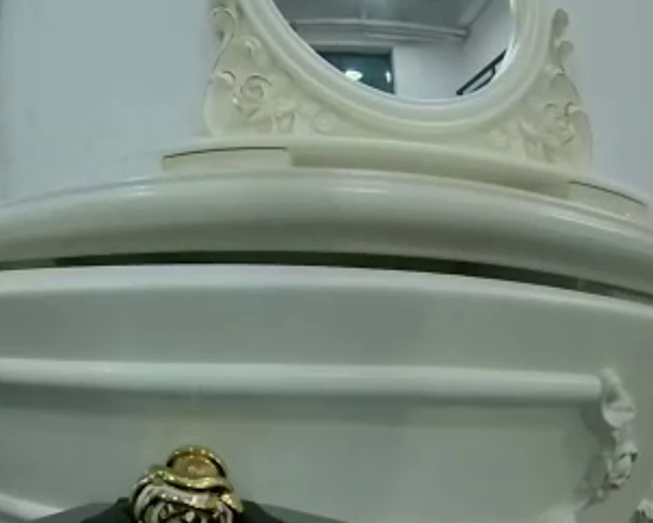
| the gold knob at pixel (x=187, y=502) observed depth | 7.0 centimeters |
| distance from camera to point (x=303, y=426) | 9.1 centimeters |
| range point (x=303, y=426) to point (x=377, y=225) | 7.9 centimeters |
| distance camera to point (x=418, y=292) | 9.7 centimeters |
| depth diff point (x=377, y=225) - point (x=96, y=444) | 6.2 centimeters |
| closer to viewer point (x=403, y=508) vs point (x=256, y=150) | Point (x=403, y=508) |
